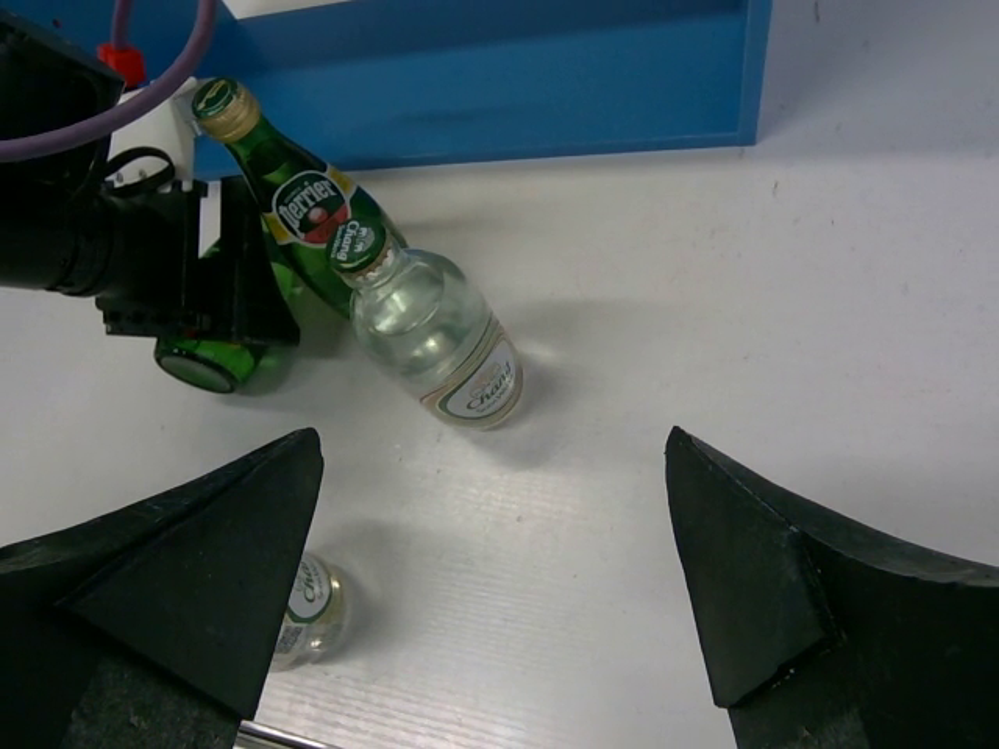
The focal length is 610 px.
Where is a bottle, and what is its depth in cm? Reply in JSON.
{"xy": [425, 323], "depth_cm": 27.6}
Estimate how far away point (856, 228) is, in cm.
37.0
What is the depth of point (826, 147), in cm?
39.6
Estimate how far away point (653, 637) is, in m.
0.313
